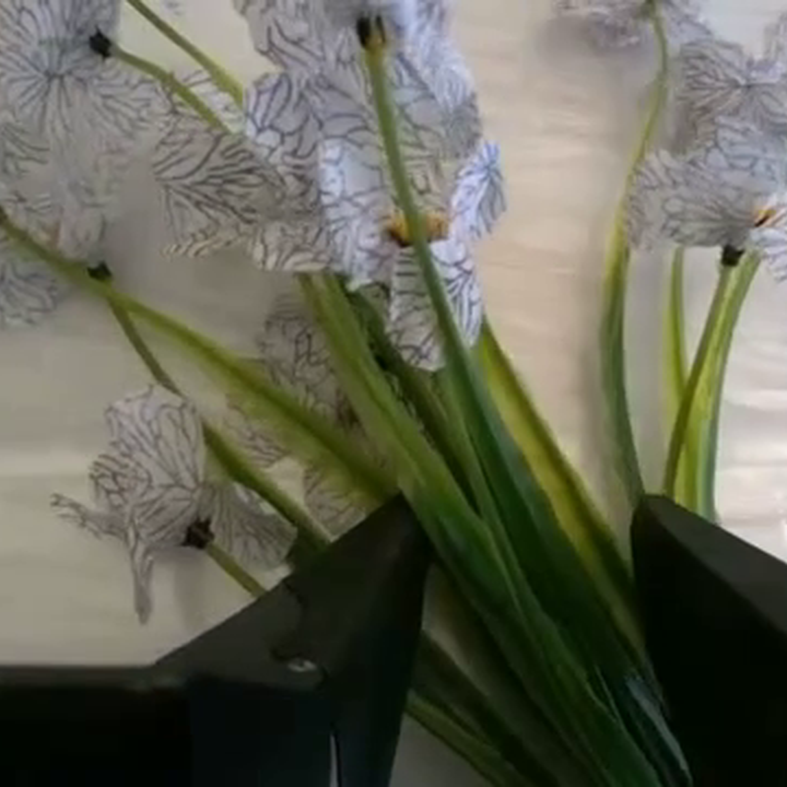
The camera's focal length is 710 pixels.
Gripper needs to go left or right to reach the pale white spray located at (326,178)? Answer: left
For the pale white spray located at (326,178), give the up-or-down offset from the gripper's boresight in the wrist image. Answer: up 2 inches
